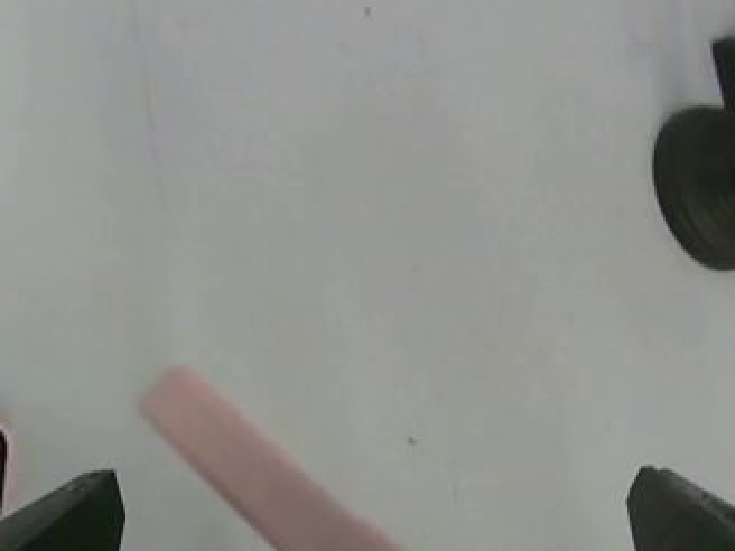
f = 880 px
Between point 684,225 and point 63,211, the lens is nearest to point 63,211.
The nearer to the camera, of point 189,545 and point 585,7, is point 189,545.
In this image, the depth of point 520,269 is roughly 19.2 inches.
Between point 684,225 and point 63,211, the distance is 14.8 inches.
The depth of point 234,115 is 16.4 inches.
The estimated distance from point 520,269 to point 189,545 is 9.3 inches.
